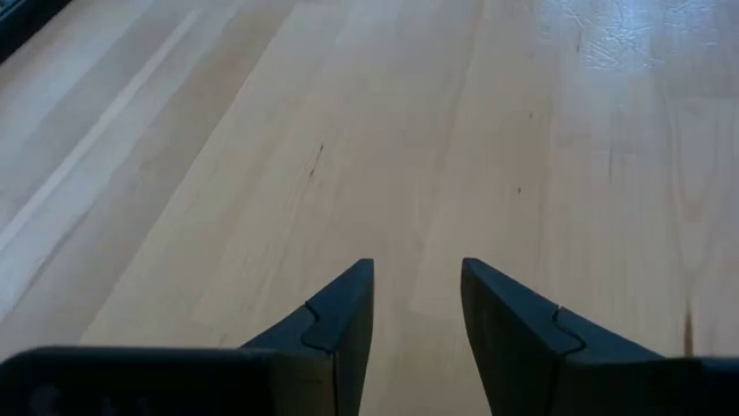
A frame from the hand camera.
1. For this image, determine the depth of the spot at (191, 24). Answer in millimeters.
Somewhere near 296 millimeters.
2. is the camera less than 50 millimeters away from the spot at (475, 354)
no
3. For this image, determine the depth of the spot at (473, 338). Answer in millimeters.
It's about 92 millimeters away.
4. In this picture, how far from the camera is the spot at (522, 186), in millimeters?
I'd say 173 millimeters.
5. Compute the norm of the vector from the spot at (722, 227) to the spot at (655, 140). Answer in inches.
Somewhere around 1.9 inches.
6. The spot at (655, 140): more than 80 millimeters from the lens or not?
yes
